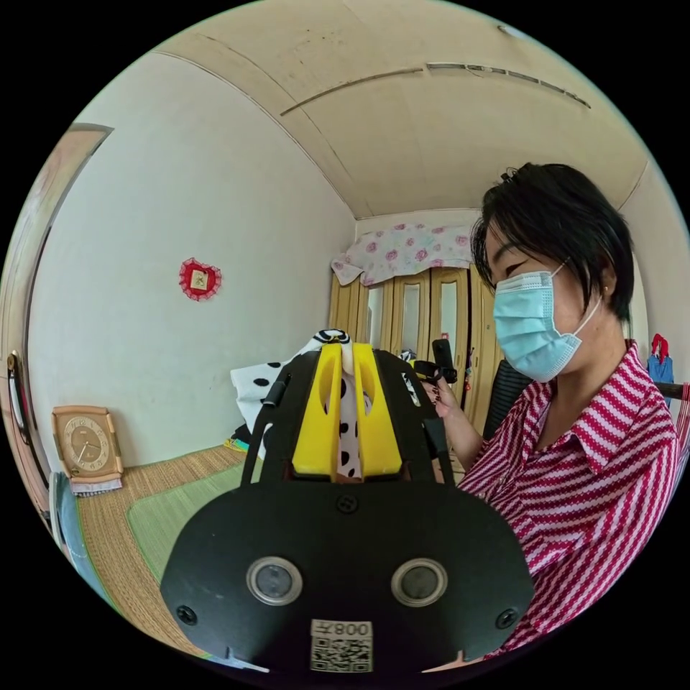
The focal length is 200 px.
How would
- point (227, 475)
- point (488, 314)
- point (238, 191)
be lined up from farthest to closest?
point (488, 314), point (238, 191), point (227, 475)

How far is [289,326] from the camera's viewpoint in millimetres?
1837

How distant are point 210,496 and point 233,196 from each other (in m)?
1.917

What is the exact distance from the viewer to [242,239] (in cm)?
126.8

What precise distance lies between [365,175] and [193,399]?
284.8cm

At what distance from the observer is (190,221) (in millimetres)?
889

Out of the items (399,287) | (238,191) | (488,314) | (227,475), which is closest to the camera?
(227,475)

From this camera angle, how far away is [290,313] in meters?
1.833

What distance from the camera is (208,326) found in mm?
1143

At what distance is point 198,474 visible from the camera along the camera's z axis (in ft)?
2.594

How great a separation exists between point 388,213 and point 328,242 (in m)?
1.159

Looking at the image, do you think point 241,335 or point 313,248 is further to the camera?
point 313,248

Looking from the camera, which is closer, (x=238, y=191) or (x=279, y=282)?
(x=238, y=191)

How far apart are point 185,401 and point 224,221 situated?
1.255 m

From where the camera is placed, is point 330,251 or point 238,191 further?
point 330,251

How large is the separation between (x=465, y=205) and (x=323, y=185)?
1.901 meters

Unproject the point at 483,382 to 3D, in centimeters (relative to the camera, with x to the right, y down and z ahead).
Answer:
(121.6, 27.8, 156.5)

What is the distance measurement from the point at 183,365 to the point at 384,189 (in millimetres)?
2854

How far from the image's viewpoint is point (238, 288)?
1.320 m

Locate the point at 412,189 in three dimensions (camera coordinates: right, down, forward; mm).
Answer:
(814, -2054, 2000)

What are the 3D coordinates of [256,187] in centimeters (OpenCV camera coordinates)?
(-76.4, -136.9, 125.0)

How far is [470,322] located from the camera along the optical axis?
63.36 inches

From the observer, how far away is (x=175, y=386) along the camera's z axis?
0.949 meters
